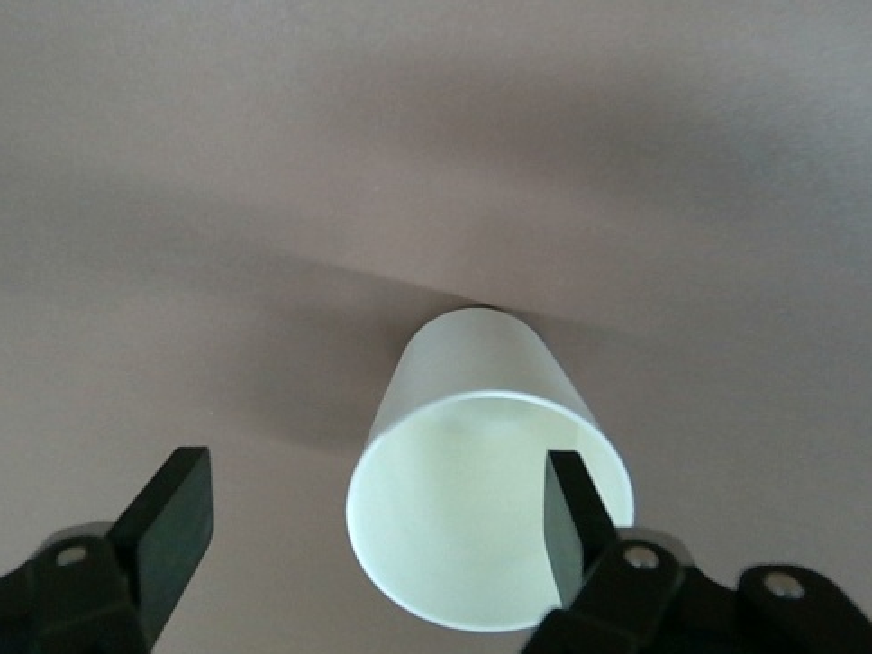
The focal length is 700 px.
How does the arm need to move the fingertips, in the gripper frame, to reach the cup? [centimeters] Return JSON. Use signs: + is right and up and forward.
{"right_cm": 2.5, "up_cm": -3.8, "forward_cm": 4.8}
